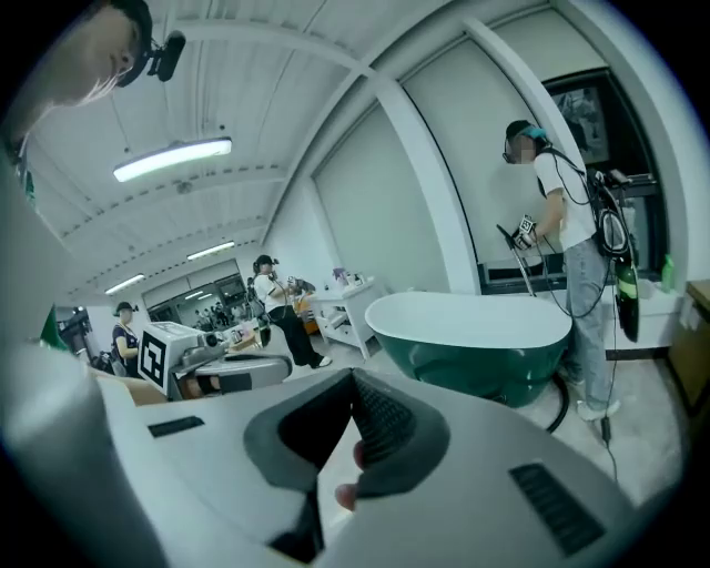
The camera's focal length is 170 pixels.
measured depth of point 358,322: 1.75 m
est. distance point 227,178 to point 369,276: 2.45 m
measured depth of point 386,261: 1.89 m
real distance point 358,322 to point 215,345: 1.62 m
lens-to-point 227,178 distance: 1.78 m
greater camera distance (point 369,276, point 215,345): point 369,276
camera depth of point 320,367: 1.88 m
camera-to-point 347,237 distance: 2.25 m
